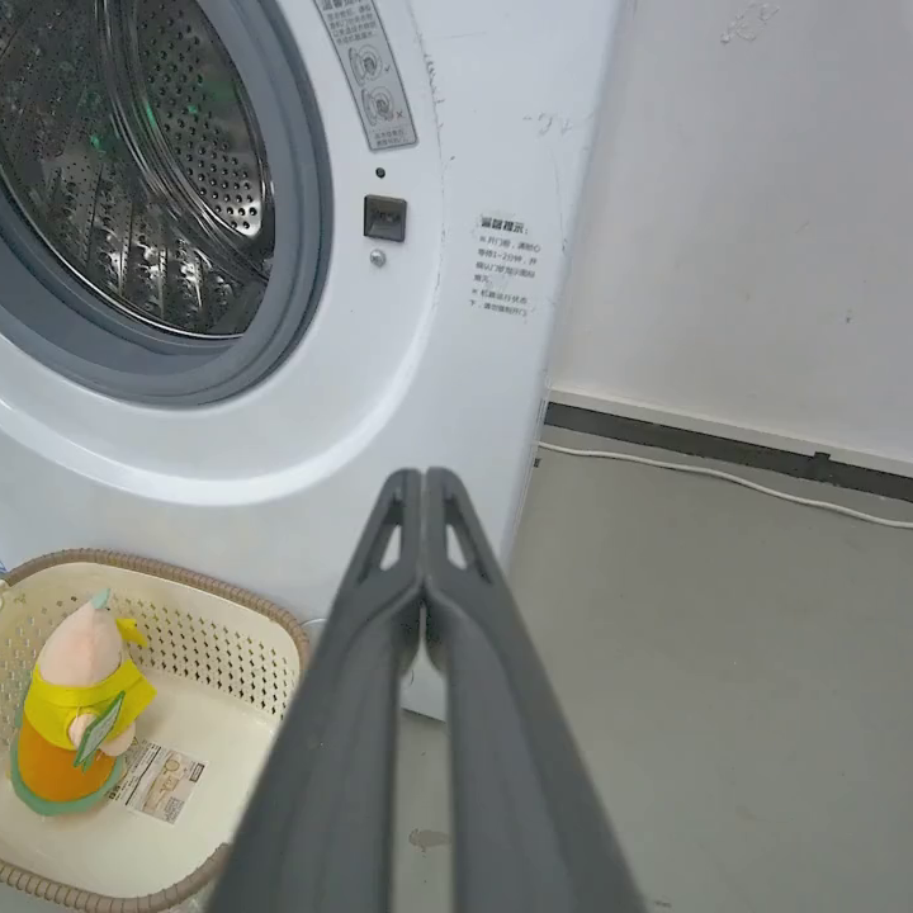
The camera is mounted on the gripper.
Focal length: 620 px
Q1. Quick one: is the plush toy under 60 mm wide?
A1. No.

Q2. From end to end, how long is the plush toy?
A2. 160 mm.

